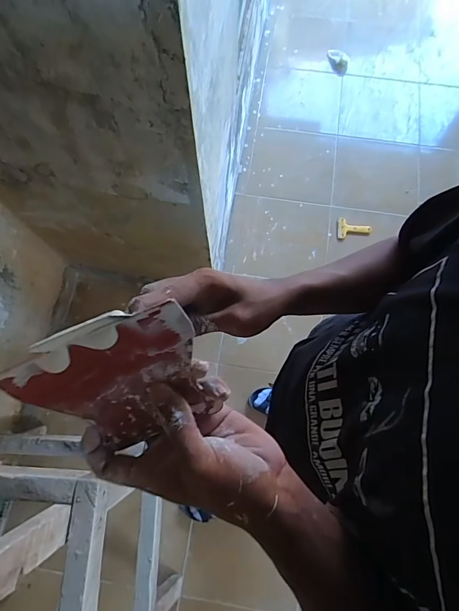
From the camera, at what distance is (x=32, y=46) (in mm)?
557

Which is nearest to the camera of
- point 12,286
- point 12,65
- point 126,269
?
point 12,65

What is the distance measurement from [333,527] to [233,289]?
195mm

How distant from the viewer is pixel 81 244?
4.102 feet

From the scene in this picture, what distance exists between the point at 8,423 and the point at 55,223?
685 mm

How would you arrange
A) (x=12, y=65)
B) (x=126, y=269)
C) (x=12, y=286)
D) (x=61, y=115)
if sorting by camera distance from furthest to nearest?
1. (x=126, y=269)
2. (x=12, y=286)
3. (x=61, y=115)
4. (x=12, y=65)

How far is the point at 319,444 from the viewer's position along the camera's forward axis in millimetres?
377

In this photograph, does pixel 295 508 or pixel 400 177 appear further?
pixel 400 177

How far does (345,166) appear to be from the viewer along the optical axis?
1723 mm

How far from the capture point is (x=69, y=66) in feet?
1.910

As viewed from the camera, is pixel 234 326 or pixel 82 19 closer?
pixel 234 326

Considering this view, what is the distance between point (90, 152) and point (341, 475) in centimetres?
75.5

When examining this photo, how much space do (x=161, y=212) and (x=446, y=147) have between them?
1.606 m

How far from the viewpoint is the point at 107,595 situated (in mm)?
1158

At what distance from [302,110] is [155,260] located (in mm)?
1174

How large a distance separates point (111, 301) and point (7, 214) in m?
0.531

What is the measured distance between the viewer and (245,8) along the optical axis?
135.8 cm

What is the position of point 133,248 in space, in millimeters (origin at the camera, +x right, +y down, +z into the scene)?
(-320, -189, 1229)

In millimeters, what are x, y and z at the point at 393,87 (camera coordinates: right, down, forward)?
(828, -1104, 1868)

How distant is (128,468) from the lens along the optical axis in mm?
253

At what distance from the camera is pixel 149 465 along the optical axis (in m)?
0.246

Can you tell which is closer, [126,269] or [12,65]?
[12,65]

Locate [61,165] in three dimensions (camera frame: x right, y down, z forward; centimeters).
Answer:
(-37.9, -31.5, 83.2)
